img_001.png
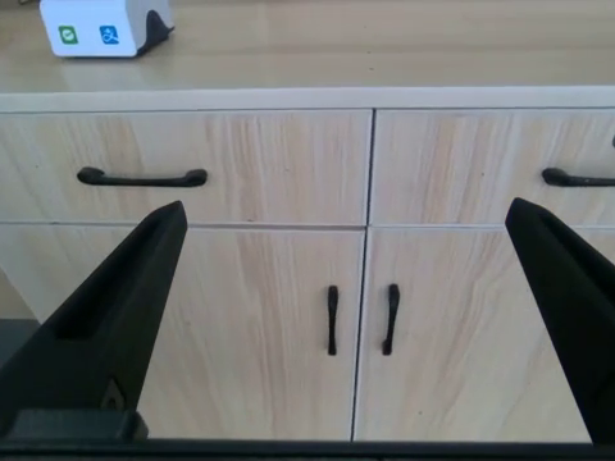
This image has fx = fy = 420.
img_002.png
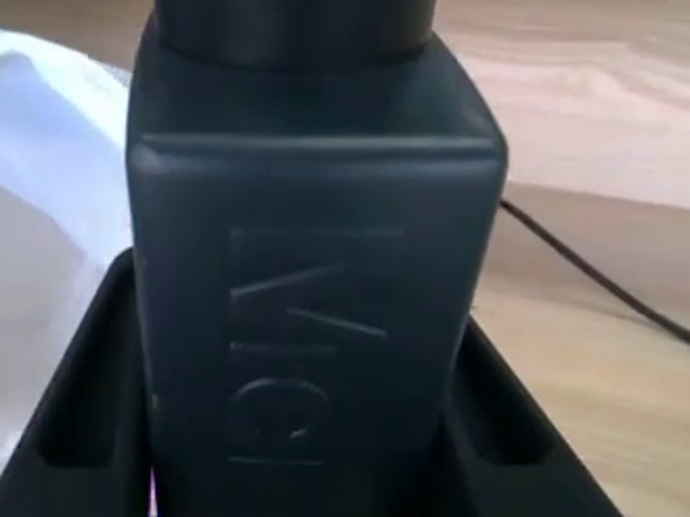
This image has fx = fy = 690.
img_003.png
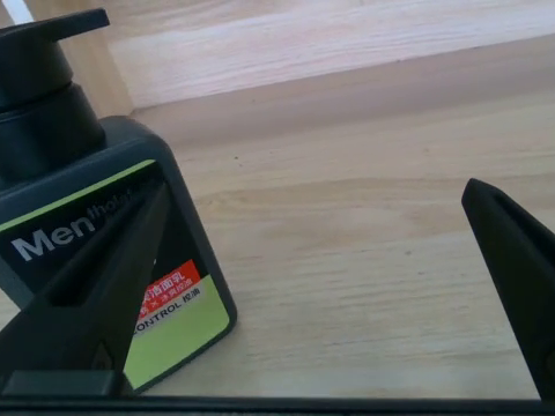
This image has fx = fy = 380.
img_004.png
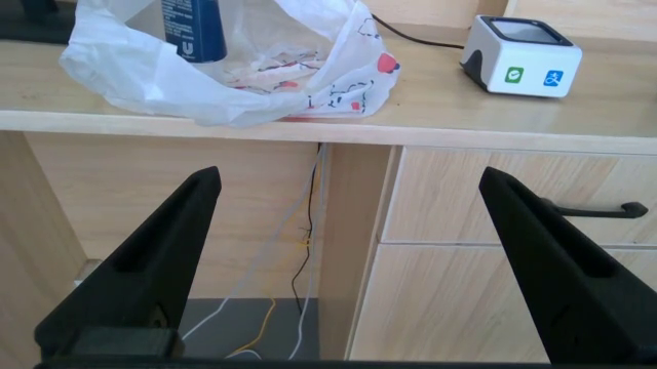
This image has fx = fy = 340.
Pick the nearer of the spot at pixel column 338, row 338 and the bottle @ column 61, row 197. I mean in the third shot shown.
bottle @ column 61, row 197

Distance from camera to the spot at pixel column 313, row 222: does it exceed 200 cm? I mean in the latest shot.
No.

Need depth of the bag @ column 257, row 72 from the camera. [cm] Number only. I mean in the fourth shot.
38.9

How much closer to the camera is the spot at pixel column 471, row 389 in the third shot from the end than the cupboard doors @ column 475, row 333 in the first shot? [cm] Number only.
47.2

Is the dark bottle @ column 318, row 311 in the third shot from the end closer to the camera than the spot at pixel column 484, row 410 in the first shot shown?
Yes.

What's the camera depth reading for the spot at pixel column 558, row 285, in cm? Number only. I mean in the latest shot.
8.5

